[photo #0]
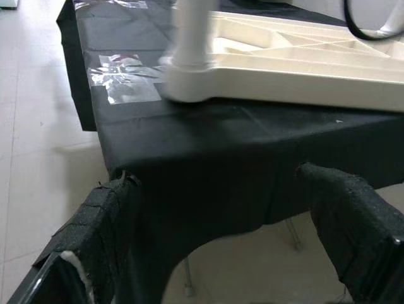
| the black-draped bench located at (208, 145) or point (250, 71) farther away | point (250, 71) |
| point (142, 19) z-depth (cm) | 50.6 |
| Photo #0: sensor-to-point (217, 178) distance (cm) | 21.7 |
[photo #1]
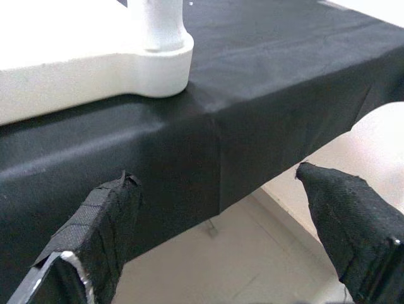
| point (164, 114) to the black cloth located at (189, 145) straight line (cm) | 3.1 |
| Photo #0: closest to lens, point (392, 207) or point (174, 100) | point (392, 207) |
